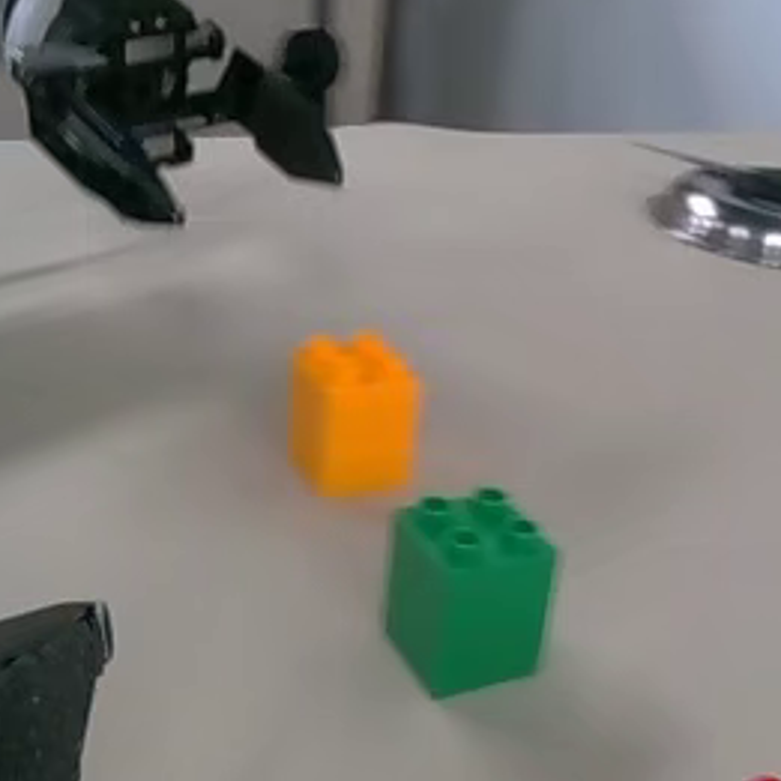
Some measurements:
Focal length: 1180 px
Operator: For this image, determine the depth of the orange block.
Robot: 35.6 cm
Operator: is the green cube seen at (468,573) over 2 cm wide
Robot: yes
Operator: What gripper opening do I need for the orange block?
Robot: 4.0 cm
